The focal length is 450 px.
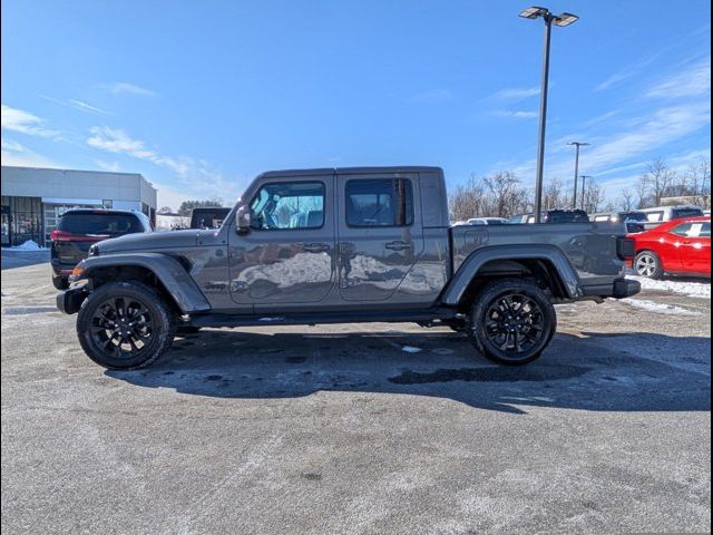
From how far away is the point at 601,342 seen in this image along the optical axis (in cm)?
590

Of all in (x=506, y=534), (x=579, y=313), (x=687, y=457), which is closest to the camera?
(x=506, y=534)

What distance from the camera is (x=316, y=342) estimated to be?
581 centimetres

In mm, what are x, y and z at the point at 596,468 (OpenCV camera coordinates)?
(1489, 1247, 2803)

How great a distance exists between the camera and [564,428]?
3.33 m

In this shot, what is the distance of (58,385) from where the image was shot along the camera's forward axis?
4238mm

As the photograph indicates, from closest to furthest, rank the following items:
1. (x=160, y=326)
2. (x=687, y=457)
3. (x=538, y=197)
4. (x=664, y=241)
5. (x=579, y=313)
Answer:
(x=687, y=457) → (x=160, y=326) → (x=579, y=313) → (x=664, y=241) → (x=538, y=197)

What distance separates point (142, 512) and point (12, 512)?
0.63 meters

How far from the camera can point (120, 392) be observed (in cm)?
406

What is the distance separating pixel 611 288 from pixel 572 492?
303cm

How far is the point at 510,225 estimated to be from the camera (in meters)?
4.86

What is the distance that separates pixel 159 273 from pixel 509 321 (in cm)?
373

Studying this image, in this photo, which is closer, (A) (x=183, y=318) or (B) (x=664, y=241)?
(A) (x=183, y=318)

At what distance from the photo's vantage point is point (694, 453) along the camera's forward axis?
3.00 m

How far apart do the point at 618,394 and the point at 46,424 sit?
15.4 feet

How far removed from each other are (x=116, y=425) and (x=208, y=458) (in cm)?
97

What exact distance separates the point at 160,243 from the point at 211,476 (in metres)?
2.80

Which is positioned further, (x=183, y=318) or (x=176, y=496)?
(x=183, y=318)

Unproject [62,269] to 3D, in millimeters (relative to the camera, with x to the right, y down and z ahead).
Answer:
(-5851, 33, 9008)

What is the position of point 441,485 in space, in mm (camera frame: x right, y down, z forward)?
(494, 1263, 2621)

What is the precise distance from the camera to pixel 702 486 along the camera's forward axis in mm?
2631

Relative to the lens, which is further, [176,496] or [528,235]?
[528,235]

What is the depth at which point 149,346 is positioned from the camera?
4668 millimetres
